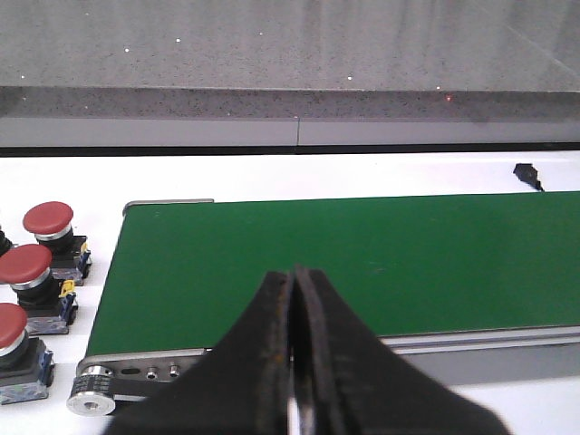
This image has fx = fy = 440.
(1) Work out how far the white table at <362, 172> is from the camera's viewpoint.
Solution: The camera is separated from the white table at <362, 172> by 22.5 inches.
